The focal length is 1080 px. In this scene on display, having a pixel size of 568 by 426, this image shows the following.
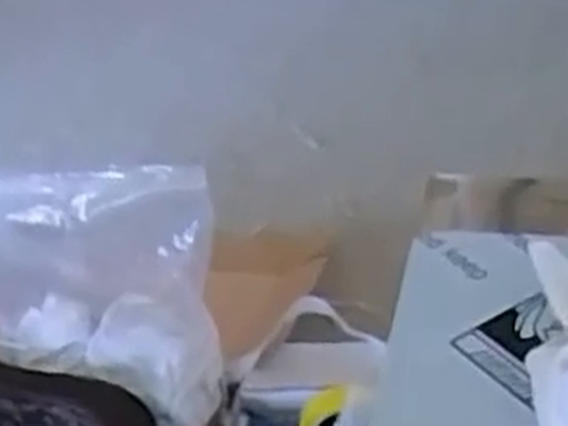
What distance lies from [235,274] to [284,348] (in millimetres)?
225

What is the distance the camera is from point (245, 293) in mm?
1358

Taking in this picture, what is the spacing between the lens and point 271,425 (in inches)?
40.51

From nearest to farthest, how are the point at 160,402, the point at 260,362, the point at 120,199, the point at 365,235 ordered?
the point at 120,199 → the point at 160,402 → the point at 260,362 → the point at 365,235

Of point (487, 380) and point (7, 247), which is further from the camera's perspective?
point (7, 247)

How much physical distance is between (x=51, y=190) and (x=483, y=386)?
0.504m

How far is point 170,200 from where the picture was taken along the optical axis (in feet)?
3.016

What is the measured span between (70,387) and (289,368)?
0.246 m

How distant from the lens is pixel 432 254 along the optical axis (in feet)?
1.968

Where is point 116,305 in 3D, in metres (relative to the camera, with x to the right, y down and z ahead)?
(-0.154, 0.085, 1.036)

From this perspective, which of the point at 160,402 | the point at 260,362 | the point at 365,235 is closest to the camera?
the point at 160,402

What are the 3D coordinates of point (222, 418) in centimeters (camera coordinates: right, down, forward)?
(-5.5, 18.9, 102.7)

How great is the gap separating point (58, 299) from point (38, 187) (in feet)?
0.639

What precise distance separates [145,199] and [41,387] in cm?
20.1

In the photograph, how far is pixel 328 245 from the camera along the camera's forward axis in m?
1.371

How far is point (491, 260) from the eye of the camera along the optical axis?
0.581 m

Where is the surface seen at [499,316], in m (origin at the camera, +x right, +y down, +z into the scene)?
(0.110, 0.053, 0.547)

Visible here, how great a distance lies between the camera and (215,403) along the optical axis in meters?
1.057

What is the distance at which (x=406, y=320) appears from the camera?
556mm

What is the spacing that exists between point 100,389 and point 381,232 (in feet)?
1.608

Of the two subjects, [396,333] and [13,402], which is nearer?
[396,333]

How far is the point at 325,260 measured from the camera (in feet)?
4.452

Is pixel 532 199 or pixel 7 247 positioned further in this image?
pixel 7 247
